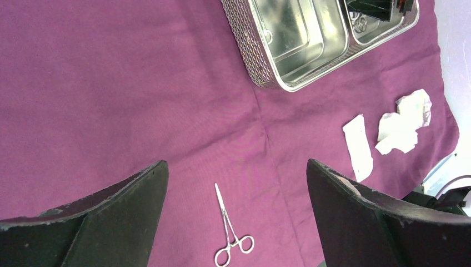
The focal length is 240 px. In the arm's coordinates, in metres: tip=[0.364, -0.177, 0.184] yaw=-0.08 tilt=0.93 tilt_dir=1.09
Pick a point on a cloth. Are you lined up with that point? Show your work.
Cloth: at (130, 93)
Going straight down, the gripper lands at: (174, 143)
Error right in the image ≈ -0.049 m
Error up in the image ≈ 0.059 m
Image right, in the arm's axes = (cos(yaw), sin(yaw)) = (cos(-0.08), sin(-0.08)) = (0.997, -0.080)
Image up, in the arm's axes = (-sin(yaw), cos(yaw)) = (0.080, 0.997)
Move = error right × image right + error up × image up = -0.049 × (0.997, -0.080) + 0.059 × (0.080, 0.997) = (-0.044, 0.063) m
Goal = tip + move = (0.364, -0.177) + (-0.044, 0.063) = (0.320, -0.114) m
Distance to move = √((-0.044)² + 0.063²) = 0.077 m
Lined up (within 0.02 m)? 0.077 ≥ 0.02, so no
